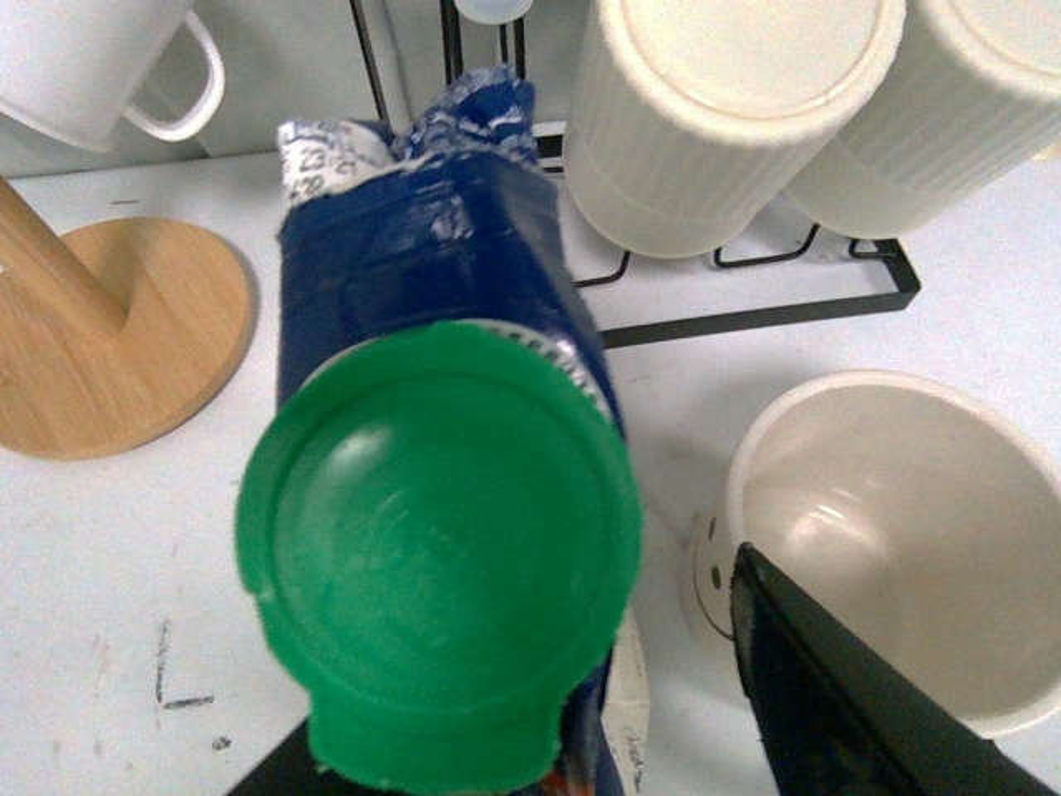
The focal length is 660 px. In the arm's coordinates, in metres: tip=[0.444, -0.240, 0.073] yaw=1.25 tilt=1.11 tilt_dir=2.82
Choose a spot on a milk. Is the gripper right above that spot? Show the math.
Milk: at (456, 481)
Spot straight below the gripper: (588, 547)
Offset right in the picture ≈ -0.017 m
Offset up in the picture ≈ -0.013 m, after correcting for the viewing angle (in raw pixels, the point is above the landing spot)
Picture right, in the arm's axes = (cos(yaw), sin(yaw)) = (cos(1.25), sin(1.25)) = (0.315, 0.949)
Picture up, in the arm's axes = (-sin(yaw), cos(yaw)) = (-0.949, 0.315)
Move = offset right × picture right + offset up × picture up = -0.017 × (0.315, 0.949) + (-0.013) × (-0.949, 0.315) = (0.007, -0.020) m
Target = tip + move = (0.444, -0.240) + (0.007, -0.020) = (0.451, -0.260) m
Distance to move = √(0.007² + (-0.020)²) = 0.021 m
Lined up (within 0.02 m)? 0.021 ≥ 0.02, so no
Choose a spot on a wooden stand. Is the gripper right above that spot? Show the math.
Wooden stand: at (116, 340)
Spot straight below the gripper: (588, 547)
Offset right in the picture ≈ -0.187 m
Offset up in the picture ≈ 0.140 m
Picture right, in the arm's axes = (cos(yaw), sin(yaw)) = (cos(1.25), sin(1.25)) = (0.315, 0.949)
Picture up, in the arm's axes = (-sin(yaw), cos(yaw)) = (-0.949, 0.315)
Move = offset right × picture right + offset up × picture up = -0.187 × (0.315, 0.949) + 0.140 × (-0.949, 0.315) = (-0.192, -0.133) m
Target = tip + move = (0.444, -0.240) + (-0.192, -0.133) = (0.252, -0.373) m
Distance to move = √((-0.192)² + (-0.133)²) = 0.234 m
Lined up (within 0.02 m)? 0.234 ≥ 0.02, so no
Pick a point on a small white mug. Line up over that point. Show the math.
Small white mug: at (100, 67)
Spot straight below the gripper: (588, 547)
Offset right in the picture ≈ -0.143 m
Offset up in the picture ≈ 0.158 m
Picture right, in the arm's axes = (cos(yaw), sin(yaw)) = (cos(1.25), sin(1.25)) = (0.315, 0.949)
Picture up, in the arm's axes = (-sin(yaw), cos(yaw)) = (-0.949, 0.315)
Move = offset right × picture right + offset up × picture up = -0.143 × (0.315, 0.949) + 0.158 × (-0.949, 0.315) = (-0.195, -0.086) m
Target = tip + move = (0.444, -0.240) + (-0.195, -0.086) = (0.249, -0.326) m
Distance to move = √((-0.195)² + (-0.086)²) = 0.213 m
Lined up to begin with (within 0.02 m)? 0.213 ≥ 0.02, so no
